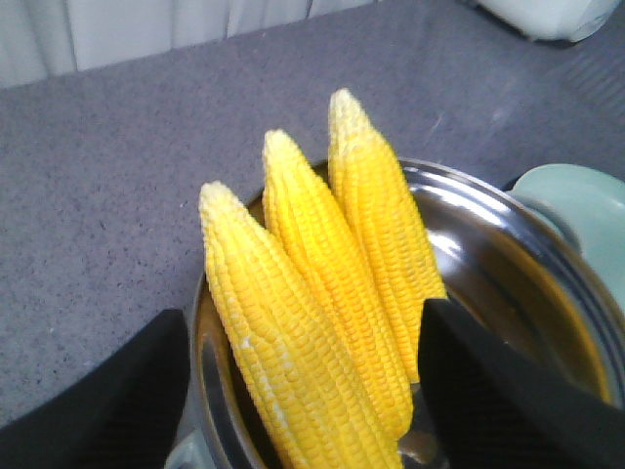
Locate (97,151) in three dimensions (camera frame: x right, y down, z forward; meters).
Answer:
(-0.184, -0.056, 0.440)

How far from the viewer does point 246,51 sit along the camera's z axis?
57.7 centimetres

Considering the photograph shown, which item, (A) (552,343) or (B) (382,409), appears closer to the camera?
(B) (382,409)

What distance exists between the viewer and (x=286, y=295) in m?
0.22

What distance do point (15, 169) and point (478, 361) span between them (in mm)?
428

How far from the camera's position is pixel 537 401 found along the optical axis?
76 mm

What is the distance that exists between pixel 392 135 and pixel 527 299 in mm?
277

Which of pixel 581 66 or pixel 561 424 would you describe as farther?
pixel 581 66

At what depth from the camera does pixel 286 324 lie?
0.702 ft

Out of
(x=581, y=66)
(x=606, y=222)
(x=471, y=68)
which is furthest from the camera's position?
(x=581, y=66)

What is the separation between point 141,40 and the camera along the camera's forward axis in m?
0.52

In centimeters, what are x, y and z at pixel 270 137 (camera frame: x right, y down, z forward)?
(-1.7, -4.1, 25.8)

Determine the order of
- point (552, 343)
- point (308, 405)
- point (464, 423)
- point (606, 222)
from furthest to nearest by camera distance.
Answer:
point (606, 222), point (552, 343), point (308, 405), point (464, 423)

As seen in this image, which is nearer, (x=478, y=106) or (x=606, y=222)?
(x=606, y=222)

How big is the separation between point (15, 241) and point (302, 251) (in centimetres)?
25.2

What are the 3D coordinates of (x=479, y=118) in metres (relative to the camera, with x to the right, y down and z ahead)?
(0.216, -0.116, 0.593)

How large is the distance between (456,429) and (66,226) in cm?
36.7

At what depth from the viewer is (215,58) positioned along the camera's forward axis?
0.56m

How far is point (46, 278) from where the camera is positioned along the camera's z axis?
0.36 m

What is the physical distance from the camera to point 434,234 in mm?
334

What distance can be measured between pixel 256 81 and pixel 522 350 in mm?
385

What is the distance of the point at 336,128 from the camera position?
276 mm

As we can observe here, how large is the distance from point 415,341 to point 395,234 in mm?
64
